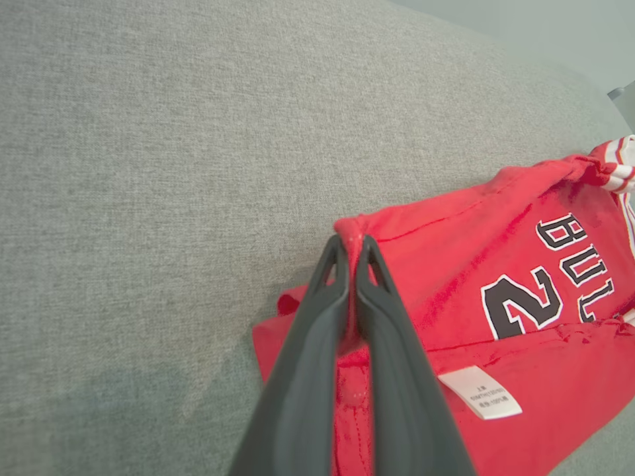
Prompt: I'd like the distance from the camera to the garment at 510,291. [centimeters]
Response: 21.9 cm

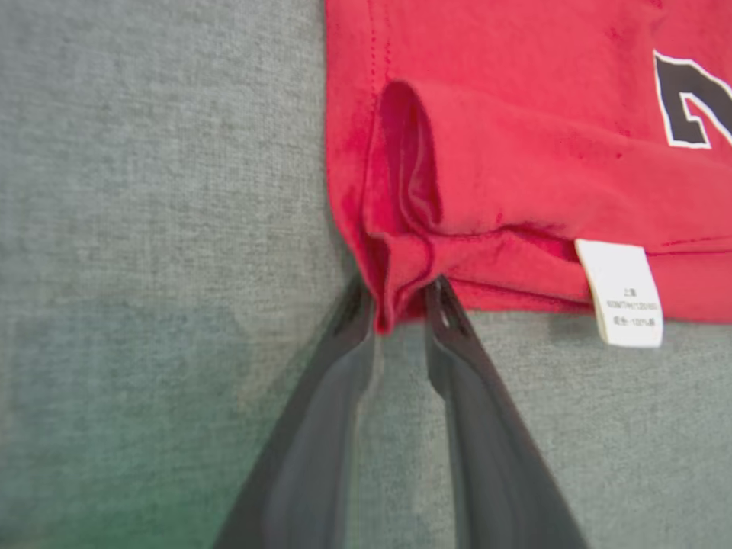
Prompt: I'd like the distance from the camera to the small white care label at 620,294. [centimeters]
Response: 10.5 cm

